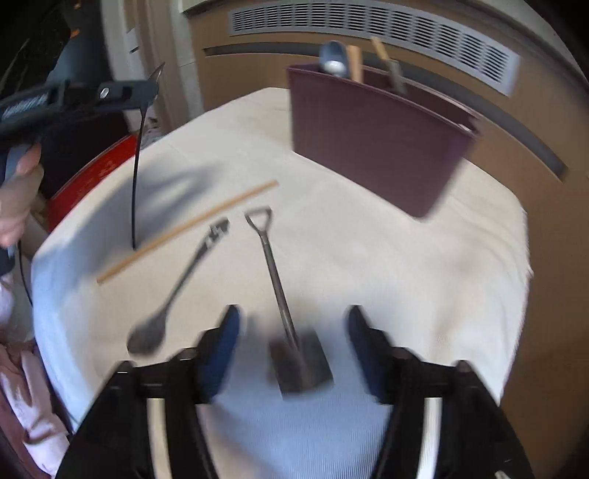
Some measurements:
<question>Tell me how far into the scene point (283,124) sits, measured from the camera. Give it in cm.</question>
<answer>29.3 centimetres from the camera.</answer>
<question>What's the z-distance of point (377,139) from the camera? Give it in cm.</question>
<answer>I'd estimate 16.7 centimetres.</answer>
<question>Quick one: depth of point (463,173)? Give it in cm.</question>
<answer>24.3 centimetres from the camera.</answer>
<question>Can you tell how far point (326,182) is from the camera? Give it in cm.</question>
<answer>About 22.1 centimetres from the camera.</answer>
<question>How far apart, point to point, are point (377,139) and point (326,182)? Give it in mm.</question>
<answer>Looks like 70 millimetres.</answer>
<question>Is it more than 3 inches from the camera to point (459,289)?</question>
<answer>Yes</answer>
